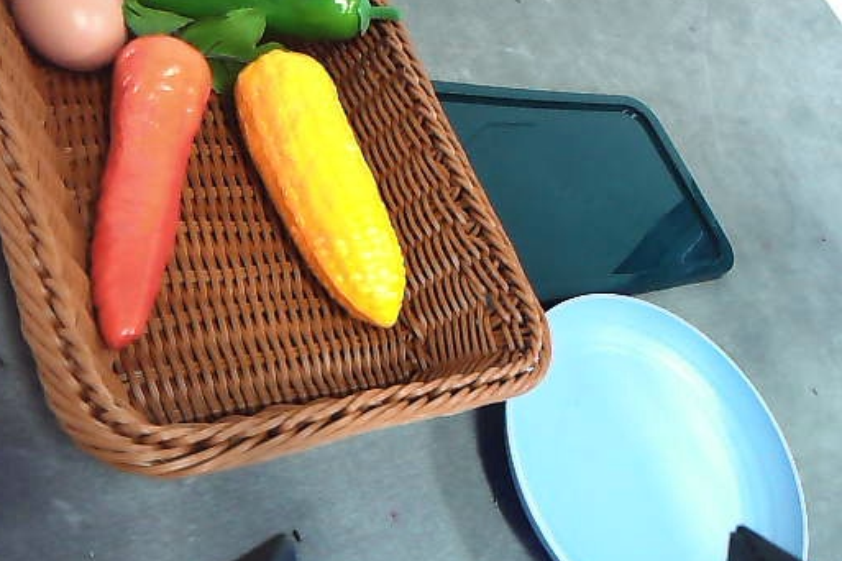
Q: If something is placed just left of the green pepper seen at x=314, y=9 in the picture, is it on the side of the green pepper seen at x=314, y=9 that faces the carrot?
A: Yes
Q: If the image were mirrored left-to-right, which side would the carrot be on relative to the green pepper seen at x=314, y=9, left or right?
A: Right
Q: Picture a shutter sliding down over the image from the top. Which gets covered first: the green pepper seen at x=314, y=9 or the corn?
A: The green pepper
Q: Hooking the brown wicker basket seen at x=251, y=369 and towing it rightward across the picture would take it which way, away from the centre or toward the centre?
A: Toward the centre
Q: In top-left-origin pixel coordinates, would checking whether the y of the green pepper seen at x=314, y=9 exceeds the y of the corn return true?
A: No
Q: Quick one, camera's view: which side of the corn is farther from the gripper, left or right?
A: Left
